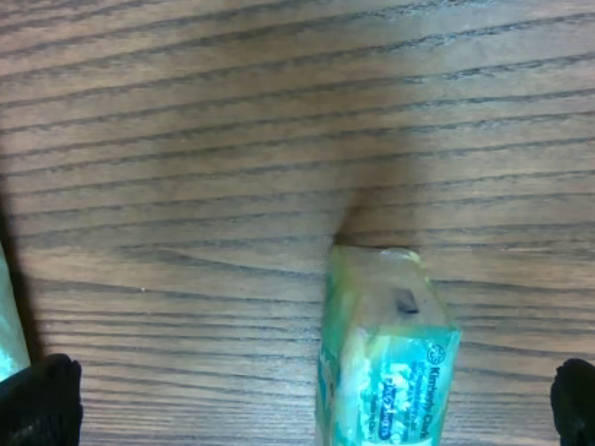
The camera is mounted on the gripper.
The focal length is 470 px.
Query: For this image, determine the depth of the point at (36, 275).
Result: 16.3 centimetres
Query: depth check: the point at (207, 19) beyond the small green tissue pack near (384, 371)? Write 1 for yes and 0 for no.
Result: 1
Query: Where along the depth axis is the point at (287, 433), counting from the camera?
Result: 17.1 centimetres
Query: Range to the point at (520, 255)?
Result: 14.1 centimetres
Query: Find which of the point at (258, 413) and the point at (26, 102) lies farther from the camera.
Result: the point at (258, 413)
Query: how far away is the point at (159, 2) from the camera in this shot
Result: 13.1 centimetres
